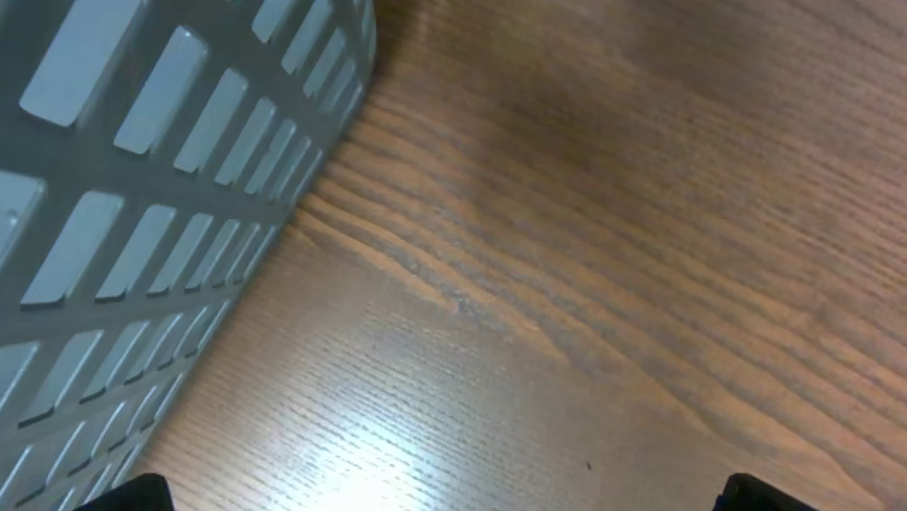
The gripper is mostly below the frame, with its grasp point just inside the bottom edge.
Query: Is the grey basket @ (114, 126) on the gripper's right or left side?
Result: Left
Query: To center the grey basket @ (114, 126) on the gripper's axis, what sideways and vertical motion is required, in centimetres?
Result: Left: 6.0 cm, then up: 5.7 cm
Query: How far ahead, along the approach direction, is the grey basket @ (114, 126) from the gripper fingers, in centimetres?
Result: 3.8 cm
